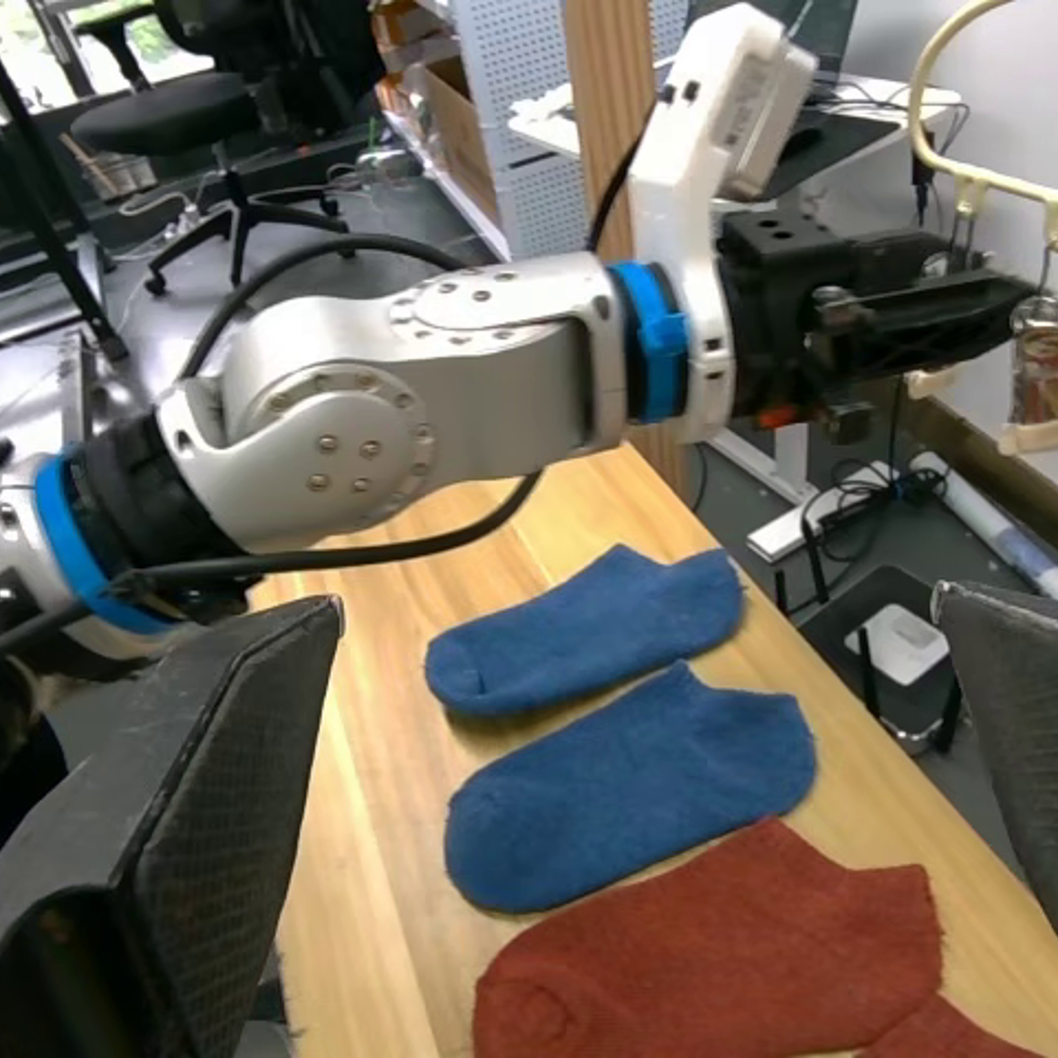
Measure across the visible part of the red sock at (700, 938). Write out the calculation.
True size ≈ 16.6 cm
Endpoints: (519, 938), (940, 938)
Apparent size = 940 − 519 = 421 px
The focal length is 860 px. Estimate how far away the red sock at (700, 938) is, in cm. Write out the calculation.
Distance from the camera = focal length × true size / apparent size = 860 × 16.6 / 421 = 33.9 cm
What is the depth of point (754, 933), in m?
0.340
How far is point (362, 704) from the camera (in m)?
0.466
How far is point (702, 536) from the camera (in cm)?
52.1
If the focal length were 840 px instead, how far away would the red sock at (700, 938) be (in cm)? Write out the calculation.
Distance from the camera = focal length × true size / apparent size = 840 × 16.6 / 421 = 33.1 cm
